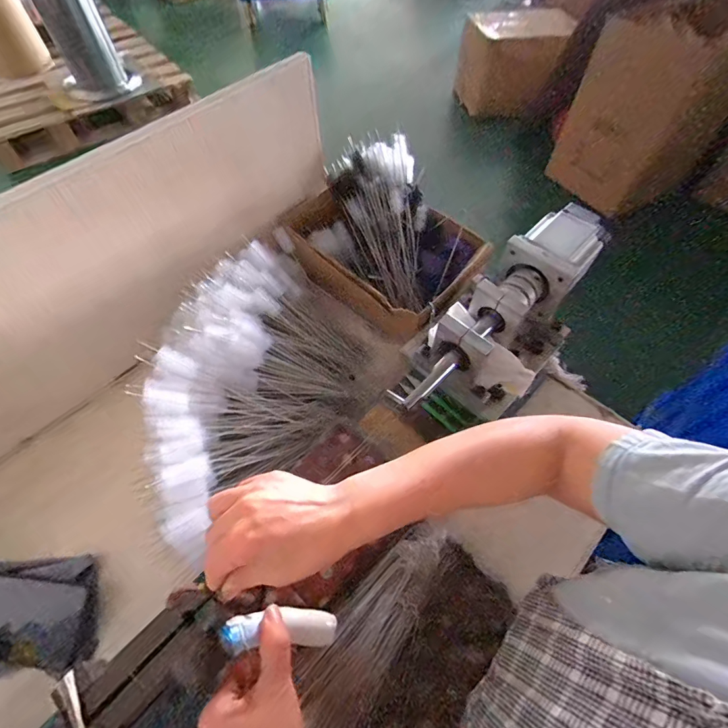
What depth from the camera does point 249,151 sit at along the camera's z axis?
0.537m

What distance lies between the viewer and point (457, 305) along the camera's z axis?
0.485 meters

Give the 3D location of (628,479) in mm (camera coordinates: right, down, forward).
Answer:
(177, 77, 269)

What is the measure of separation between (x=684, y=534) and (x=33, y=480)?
28.74 inches

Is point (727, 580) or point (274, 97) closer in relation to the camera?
point (727, 580)

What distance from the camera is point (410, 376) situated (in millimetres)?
542

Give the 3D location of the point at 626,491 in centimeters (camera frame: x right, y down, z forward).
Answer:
(17.6, 8.5, 26.9)

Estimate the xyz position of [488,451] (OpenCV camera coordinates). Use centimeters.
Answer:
(9.9, 6.9, 31.9)

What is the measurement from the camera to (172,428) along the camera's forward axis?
405mm

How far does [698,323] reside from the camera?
38.1cm

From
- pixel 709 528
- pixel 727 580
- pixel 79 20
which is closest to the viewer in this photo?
pixel 727 580

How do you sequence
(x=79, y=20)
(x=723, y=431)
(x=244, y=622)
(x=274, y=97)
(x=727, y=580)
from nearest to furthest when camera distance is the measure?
(x=727, y=580) < (x=244, y=622) < (x=723, y=431) < (x=274, y=97) < (x=79, y=20)

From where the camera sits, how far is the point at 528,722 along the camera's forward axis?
24.1 cm

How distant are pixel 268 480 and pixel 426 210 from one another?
0.495m

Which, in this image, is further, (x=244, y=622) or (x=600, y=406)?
(x=600, y=406)

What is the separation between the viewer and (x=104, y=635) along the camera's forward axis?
43.8cm

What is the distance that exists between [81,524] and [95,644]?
20.9 centimetres

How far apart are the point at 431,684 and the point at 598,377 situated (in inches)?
16.16

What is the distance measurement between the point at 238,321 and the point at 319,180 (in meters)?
0.302

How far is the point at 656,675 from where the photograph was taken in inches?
7.94

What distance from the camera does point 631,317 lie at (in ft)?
1.408

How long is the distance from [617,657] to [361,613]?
25.9 cm
